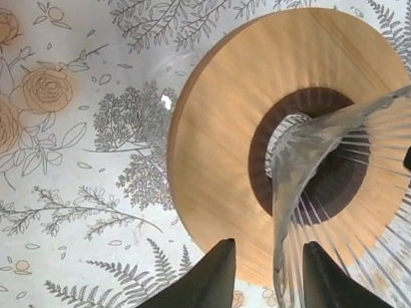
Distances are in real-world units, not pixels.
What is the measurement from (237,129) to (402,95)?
62 millimetres

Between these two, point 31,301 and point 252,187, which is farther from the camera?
point 31,301

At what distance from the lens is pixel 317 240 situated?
0.599 ft

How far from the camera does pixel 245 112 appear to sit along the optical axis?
16.4cm

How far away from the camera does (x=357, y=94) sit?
0.177 m

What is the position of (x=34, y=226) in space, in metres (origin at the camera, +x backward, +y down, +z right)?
(-0.292, 0.047, -0.108)

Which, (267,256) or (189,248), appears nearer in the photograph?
(267,256)

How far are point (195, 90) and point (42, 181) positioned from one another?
16.9 cm

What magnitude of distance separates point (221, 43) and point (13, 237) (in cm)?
20.4

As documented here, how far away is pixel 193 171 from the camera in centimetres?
16.2

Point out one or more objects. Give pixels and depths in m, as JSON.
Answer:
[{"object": "dripper", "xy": [369, 196], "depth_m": 0.185}]

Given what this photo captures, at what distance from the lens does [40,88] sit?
0.908ft

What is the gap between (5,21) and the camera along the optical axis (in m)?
0.264

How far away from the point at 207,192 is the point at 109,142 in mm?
145

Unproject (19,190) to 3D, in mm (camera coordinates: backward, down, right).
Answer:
(-285, 24, -113)

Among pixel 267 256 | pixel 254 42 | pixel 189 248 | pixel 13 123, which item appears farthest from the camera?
pixel 189 248

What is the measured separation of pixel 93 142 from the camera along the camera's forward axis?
0.292 meters

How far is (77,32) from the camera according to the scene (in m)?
0.276
